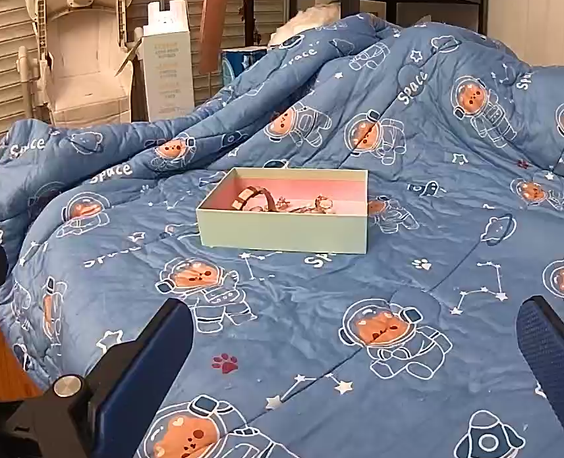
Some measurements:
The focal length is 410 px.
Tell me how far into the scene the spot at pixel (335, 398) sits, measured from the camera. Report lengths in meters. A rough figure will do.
roughly 0.28 meters

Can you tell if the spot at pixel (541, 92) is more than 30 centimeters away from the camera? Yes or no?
yes

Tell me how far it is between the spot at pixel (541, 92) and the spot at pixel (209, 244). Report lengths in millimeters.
roughly 595 millimeters

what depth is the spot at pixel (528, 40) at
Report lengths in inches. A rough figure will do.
roughly 47 inches

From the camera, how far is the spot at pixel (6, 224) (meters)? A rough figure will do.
roughly 0.52 meters

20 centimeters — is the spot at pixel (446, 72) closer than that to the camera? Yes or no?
no

